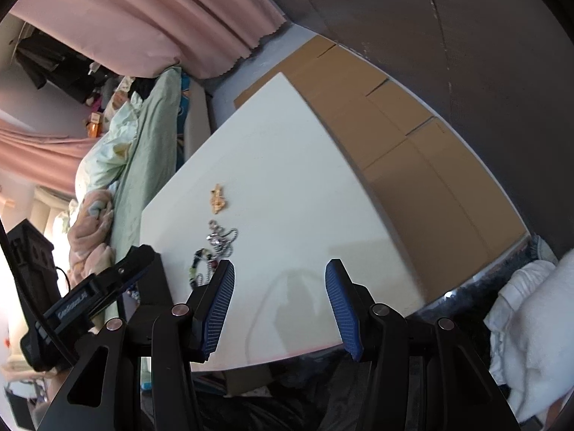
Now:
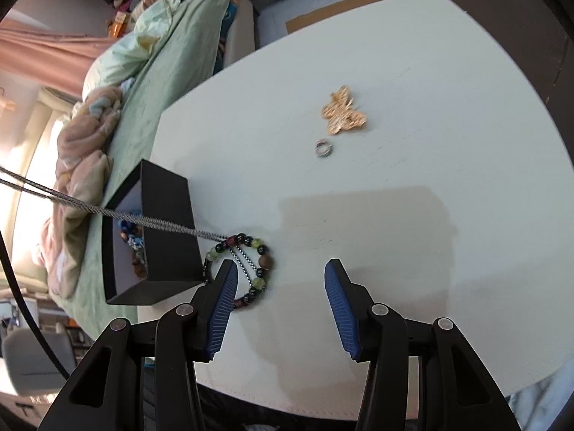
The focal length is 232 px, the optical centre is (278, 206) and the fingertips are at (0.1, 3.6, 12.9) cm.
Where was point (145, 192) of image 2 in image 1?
[138, 269]
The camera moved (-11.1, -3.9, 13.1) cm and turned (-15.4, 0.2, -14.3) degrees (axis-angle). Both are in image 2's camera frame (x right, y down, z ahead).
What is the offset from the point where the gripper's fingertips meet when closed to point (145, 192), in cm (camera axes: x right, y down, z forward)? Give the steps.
Same point in image 1: (138, 269)
Lens distortion: too large to triangulate
Depth by eye ~ 17.7 cm
Right of the camera ~ -11.5 cm
Down from the camera ~ -1.2 cm
Offset = (right, down, depth) - fingertips = (-11.5, -1.2, 17.7) - (0.1, 3.6, 12.9) = (-11.6, -4.8, 4.8) cm
Between the fingers? no
